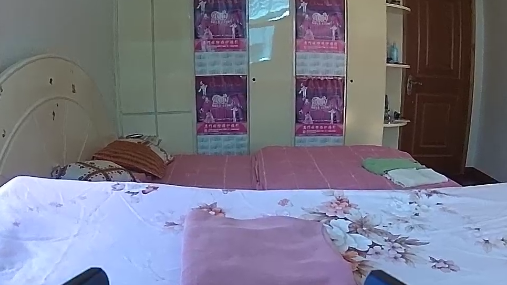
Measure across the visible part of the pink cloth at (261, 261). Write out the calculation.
True size ≈ 23.9 cm
Edges: (181, 264), (344, 258)
Size in the image = √((344 - 181)² + (264 - 258)²) = 163 px
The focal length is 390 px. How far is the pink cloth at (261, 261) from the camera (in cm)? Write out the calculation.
Distance = focal length · true size / size in the image = 390 · 23.9 / 163 = 57.2 cm
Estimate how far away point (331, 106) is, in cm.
287.7
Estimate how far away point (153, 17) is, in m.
2.614
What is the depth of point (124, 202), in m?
0.841
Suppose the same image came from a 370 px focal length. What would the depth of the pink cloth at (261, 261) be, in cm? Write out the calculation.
Distance = focal length · true size / size in the image = 370 · 23.9 / 163 = 54.3 cm
